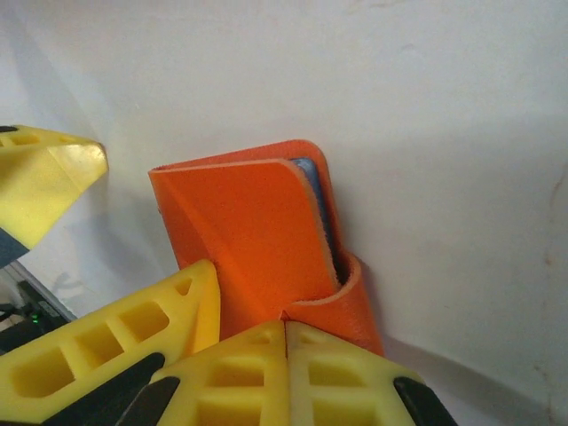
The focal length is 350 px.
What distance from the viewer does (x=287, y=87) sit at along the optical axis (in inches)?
3.37

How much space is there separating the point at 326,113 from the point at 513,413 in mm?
79

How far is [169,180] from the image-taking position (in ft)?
0.364

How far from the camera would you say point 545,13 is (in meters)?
0.052

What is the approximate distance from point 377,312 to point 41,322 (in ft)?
1.323

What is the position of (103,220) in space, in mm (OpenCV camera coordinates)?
(-100, 4, 193)

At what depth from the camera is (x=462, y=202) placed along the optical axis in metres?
0.068

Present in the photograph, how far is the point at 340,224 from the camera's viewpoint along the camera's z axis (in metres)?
0.089

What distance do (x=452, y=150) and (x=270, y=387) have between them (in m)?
0.055

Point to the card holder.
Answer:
[253,234]

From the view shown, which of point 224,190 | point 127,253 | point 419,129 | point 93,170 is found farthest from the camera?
point 127,253

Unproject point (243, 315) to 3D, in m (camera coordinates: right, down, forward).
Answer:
(-0.012, 0.033, 0.112)

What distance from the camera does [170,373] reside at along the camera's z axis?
2.59 inches

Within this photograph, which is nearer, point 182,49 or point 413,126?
point 413,126

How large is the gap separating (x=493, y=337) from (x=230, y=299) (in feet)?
0.242

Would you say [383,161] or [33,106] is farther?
[33,106]

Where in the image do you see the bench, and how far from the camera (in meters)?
(444, 133), 0.066 meters

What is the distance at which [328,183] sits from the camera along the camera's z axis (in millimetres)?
86

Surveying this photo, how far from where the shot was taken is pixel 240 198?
0.091m
